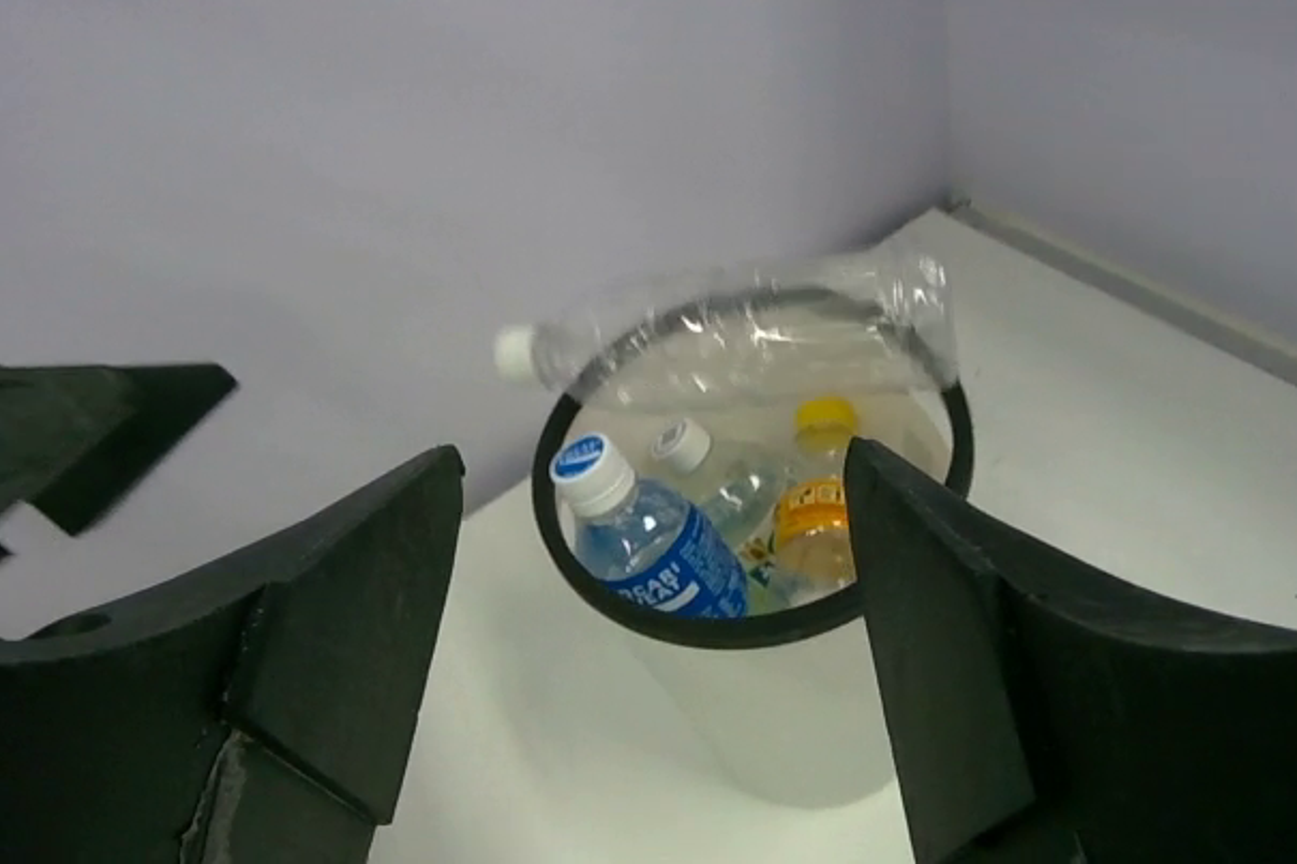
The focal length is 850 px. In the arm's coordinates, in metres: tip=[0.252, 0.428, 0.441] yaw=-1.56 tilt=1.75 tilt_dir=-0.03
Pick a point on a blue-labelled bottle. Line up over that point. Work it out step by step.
Blue-labelled bottle: at (661, 558)
Going straight down, the gripper lands: below the picture
Gap right in the picture ≈ -0.045 m
Gap up in the picture ≈ 0.116 m
Picture right, in the arm's axes = (cos(yaw), sin(yaw)) = (cos(-1.56), sin(-1.56)) = (0.011, -1.000)
Picture up, in the arm's axes = (-sin(yaw), cos(yaw)) = (1.000, 0.011)
Move = gap right × picture right + gap up × picture up = -0.045 × (0.011, -1.000) + 0.116 × (1.000, 0.011) = (0.116, 0.046) m
Goal = tip + move = (0.252, 0.428) + (0.116, 0.046) = (0.368, 0.474) m
Distance to move = √(0.116² + 0.046²) = 0.125 m
Lined up to begin with (within 0.02 m)? 0.125 ≥ 0.02, so no
